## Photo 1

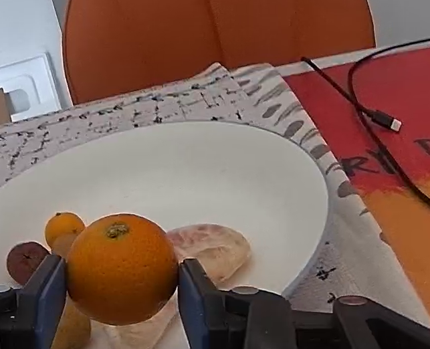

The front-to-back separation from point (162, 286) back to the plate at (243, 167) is 0.169 m.
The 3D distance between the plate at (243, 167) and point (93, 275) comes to 0.183 m.
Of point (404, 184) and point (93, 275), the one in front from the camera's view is point (93, 275).
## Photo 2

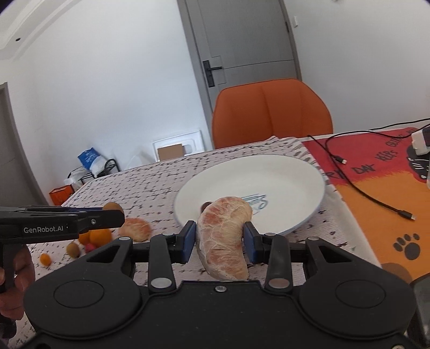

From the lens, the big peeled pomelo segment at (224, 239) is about 0.125 m away.
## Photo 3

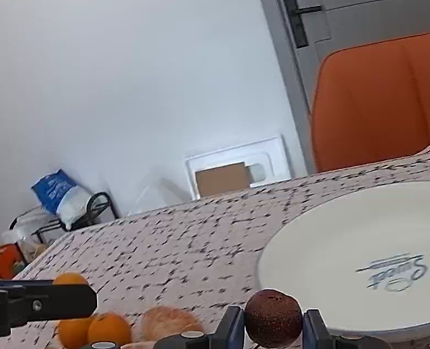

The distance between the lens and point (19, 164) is 2.235 m.
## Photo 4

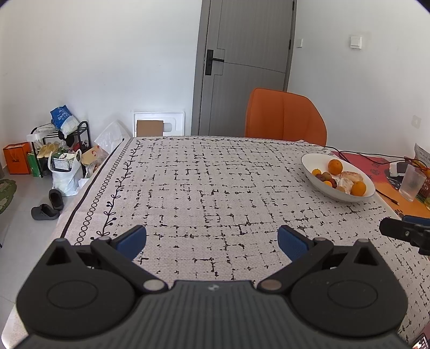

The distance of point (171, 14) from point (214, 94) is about 0.861 m.
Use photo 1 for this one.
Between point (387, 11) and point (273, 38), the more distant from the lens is point (387, 11).
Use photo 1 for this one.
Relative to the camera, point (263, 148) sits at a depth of 0.297 m.
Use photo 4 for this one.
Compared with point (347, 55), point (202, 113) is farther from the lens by 0.845 m.
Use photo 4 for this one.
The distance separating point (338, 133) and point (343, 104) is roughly 0.199 m.
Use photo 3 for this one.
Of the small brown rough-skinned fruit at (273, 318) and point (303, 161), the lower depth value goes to the small brown rough-skinned fruit at (273, 318).
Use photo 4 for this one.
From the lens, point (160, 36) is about 1.339 m away.
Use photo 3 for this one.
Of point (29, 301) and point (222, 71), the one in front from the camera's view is point (29, 301).
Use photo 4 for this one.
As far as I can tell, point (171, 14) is 1.242 m from the camera.
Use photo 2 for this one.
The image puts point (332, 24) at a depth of 0.733 m.
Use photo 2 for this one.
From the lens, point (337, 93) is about 1.002 m away.
